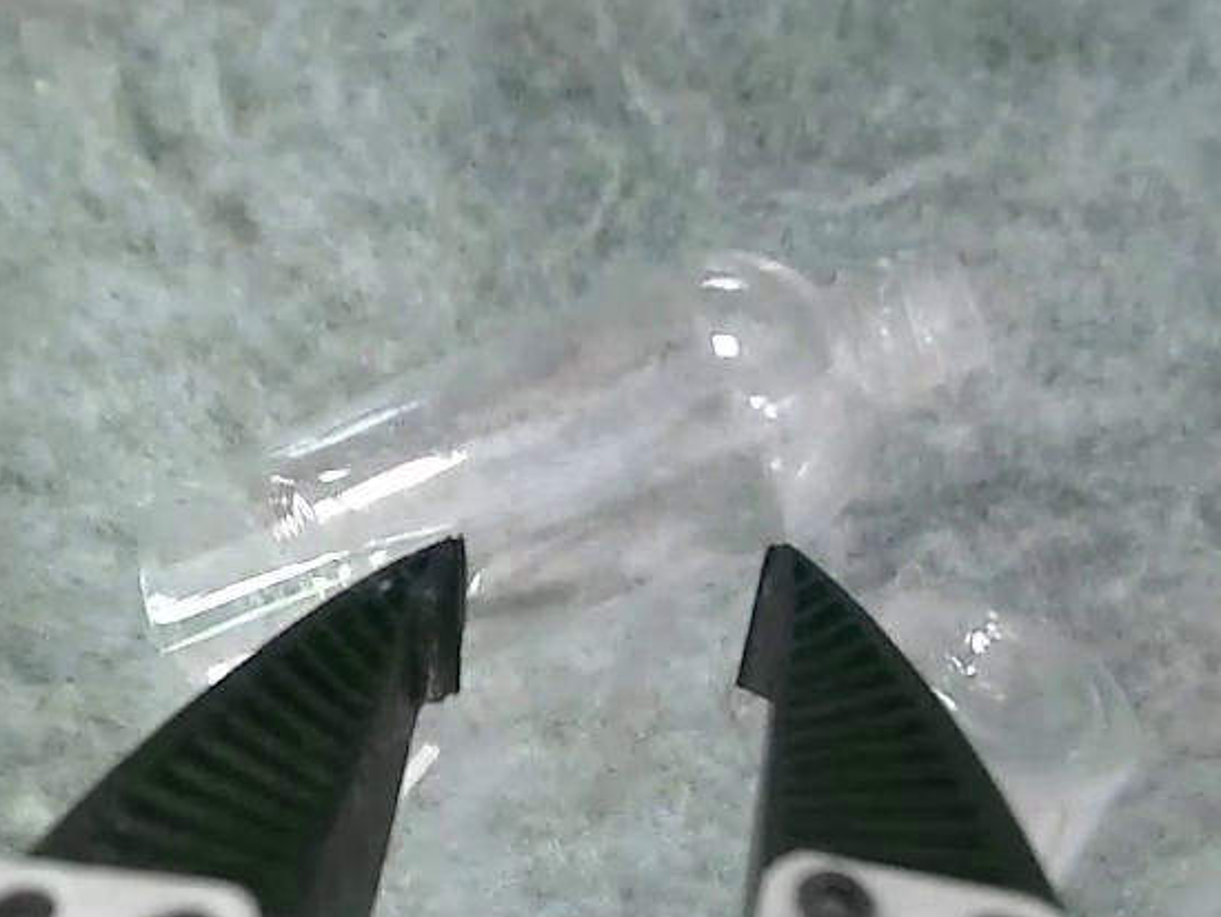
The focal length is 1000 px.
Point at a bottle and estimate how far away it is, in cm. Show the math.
Pixel: (691, 369)
Edge pixels: (143, 548), (984, 333)
Span in the image = √((984 - 143)² + (548 - 333)²) = 868 px
Real span ≈ 13.4 cm
Depth = focal length · real span / span in the image = 1000 · 13.4 / 868 = 15.4 cm
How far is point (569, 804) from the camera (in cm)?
18.6
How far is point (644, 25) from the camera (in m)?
0.128
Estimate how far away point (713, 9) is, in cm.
12.8
